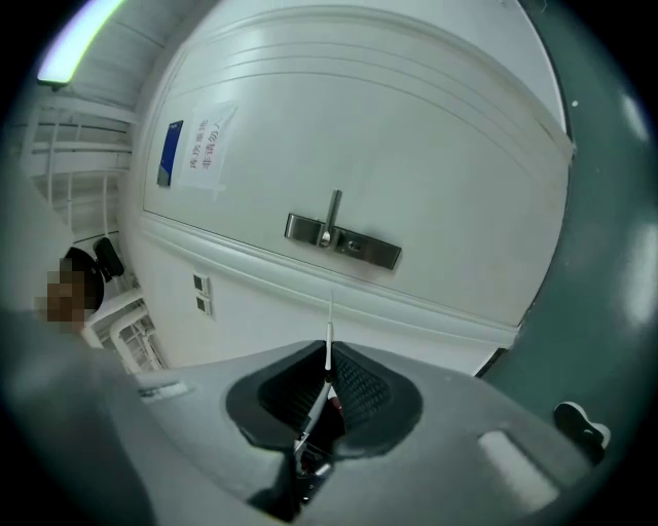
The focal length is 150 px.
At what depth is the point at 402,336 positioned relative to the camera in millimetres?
491

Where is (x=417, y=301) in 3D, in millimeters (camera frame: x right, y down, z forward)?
(279, 123, 448)

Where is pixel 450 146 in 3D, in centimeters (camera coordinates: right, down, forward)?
(33.4, -32.3, 30.4)

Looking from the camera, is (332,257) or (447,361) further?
(447,361)

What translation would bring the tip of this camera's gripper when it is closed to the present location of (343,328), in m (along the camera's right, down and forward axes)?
(0.054, 0.170, 0.398)

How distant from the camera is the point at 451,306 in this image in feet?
1.45

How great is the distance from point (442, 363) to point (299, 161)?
91.1 centimetres

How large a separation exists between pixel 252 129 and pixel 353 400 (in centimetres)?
60.6

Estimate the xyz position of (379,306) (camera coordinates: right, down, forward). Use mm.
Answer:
(152, 134, 451)

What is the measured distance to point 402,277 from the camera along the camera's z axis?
434mm

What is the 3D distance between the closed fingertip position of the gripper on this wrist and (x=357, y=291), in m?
0.36

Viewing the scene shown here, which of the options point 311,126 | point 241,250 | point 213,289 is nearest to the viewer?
point 311,126

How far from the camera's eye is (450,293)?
16.86 inches

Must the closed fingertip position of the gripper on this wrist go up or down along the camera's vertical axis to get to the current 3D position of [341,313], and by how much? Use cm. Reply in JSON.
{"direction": "down", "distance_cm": 11.2}

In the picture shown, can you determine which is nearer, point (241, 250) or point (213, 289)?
point (241, 250)

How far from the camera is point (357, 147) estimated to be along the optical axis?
345 mm

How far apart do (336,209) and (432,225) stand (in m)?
0.27

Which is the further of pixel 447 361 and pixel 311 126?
pixel 447 361

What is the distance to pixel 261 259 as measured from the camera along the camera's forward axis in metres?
0.46

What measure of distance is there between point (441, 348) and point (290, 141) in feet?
2.88

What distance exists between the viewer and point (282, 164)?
379 millimetres

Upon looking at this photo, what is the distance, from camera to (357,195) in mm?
384

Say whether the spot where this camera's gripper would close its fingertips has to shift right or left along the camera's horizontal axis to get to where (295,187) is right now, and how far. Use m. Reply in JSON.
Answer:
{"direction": "left", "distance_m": 0.087}

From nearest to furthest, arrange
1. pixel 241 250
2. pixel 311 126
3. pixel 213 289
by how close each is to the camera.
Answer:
1. pixel 311 126
2. pixel 241 250
3. pixel 213 289

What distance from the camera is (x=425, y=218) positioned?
37.7cm

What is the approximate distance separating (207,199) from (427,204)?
689mm

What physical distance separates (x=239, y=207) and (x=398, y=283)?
0.54 m
